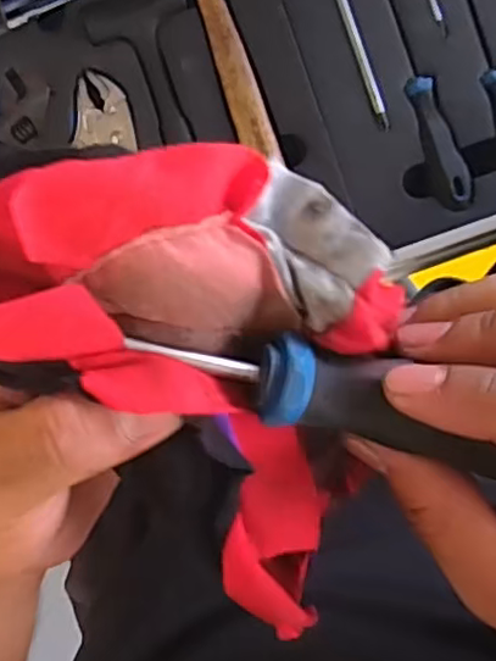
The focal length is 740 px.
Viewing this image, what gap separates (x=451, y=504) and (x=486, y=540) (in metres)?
0.01

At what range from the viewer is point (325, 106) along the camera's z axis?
0.64m

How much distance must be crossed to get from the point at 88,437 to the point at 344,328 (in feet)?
0.22

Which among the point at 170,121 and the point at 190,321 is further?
the point at 170,121

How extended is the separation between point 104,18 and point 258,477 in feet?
1.85

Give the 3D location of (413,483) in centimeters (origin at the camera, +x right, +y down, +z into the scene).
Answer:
(4.5, 4.2, 20.8)

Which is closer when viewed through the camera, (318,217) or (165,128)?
(318,217)

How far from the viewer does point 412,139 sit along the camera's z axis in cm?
63.3

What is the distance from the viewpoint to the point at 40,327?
0.555ft

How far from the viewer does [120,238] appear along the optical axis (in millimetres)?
166

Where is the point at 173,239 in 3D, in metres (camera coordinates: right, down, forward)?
(-0.017, -0.021, 0.170)

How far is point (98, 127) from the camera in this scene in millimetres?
657

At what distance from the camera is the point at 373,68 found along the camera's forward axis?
2.085 feet

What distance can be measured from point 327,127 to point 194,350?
1.607 feet

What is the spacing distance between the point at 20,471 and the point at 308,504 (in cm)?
7.9

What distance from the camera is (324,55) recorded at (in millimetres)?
638

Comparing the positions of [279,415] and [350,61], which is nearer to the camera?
[279,415]

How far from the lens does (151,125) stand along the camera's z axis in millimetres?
651

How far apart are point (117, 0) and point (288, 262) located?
0.56 metres

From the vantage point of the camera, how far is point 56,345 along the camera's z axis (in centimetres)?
17.2

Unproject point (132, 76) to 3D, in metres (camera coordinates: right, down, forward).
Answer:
(-0.102, -0.221, 0.652)
